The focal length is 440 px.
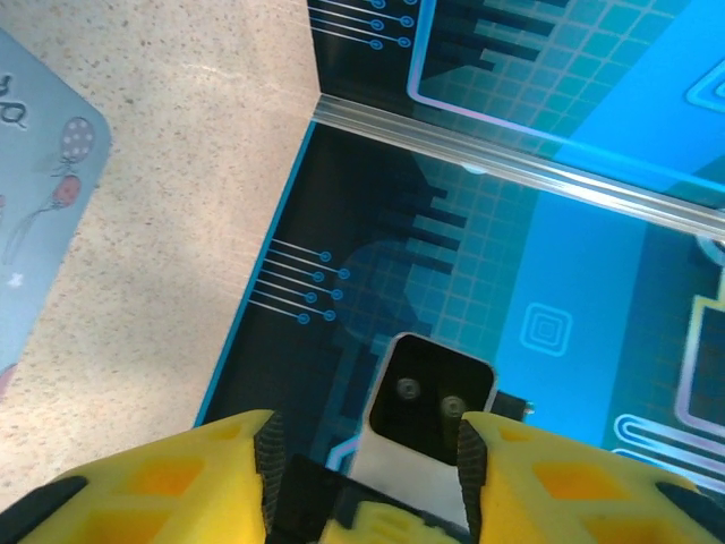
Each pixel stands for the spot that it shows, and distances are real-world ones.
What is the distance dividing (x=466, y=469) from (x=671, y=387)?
786 mm

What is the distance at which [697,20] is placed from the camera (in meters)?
0.447

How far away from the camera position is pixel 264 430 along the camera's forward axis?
0.288ft

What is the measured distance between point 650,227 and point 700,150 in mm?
171

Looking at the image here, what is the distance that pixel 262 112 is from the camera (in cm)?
52.3

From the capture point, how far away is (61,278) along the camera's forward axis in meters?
0.283

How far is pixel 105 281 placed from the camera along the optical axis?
32.9cm

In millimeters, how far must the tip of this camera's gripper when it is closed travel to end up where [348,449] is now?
641

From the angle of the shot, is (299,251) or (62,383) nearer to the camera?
(62,383)

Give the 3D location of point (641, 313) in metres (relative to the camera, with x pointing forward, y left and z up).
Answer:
(0.729, -0.466, -0.070)

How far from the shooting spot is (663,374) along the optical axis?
2.326ft

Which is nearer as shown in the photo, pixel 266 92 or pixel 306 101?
pixel 266 92

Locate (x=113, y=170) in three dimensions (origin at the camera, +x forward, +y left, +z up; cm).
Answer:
(30.0, 17.1, 6.9)

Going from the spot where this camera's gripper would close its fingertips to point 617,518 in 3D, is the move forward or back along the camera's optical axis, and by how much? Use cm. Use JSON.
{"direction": "back", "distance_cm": 3.7}

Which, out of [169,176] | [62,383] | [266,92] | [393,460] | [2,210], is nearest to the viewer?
[2,210]

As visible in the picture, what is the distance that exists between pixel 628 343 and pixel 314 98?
653 mm

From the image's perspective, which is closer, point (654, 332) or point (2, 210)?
point (2, 210)

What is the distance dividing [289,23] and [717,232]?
2.510 ft

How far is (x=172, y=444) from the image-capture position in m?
0.074

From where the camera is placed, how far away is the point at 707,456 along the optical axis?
685mm

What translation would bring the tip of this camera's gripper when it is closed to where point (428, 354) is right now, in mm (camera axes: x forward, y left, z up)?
(76, -24, 3)

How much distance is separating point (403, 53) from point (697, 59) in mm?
350

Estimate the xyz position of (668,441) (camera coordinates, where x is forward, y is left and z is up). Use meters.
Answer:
(0.688, -0.484, -0.268)

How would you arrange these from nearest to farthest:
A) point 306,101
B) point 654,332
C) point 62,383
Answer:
point 62,383, point 306,101, point 654,332

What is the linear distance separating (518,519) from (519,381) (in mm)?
697

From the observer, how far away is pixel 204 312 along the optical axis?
54.0cm

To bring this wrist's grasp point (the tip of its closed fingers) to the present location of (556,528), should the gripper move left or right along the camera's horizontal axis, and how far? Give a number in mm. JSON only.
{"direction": "right", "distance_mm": 22}
